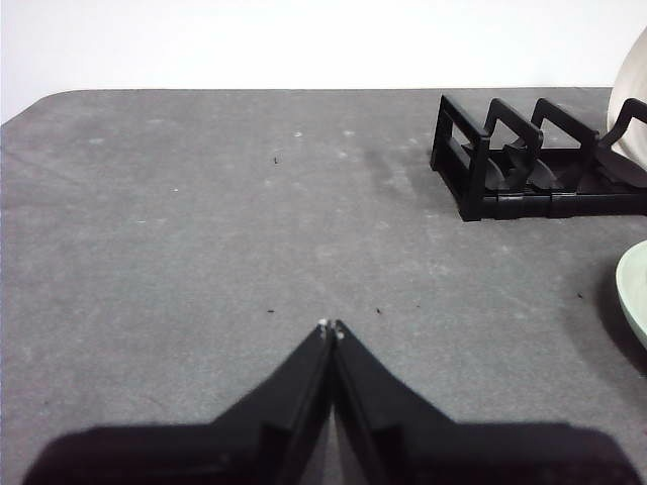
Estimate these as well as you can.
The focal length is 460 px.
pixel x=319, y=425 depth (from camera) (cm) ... 10.6
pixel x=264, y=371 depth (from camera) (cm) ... 26.6
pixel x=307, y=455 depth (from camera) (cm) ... 9.1
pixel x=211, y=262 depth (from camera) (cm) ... 34.9
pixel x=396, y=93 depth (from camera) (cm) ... 73.0
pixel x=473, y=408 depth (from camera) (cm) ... 24.9
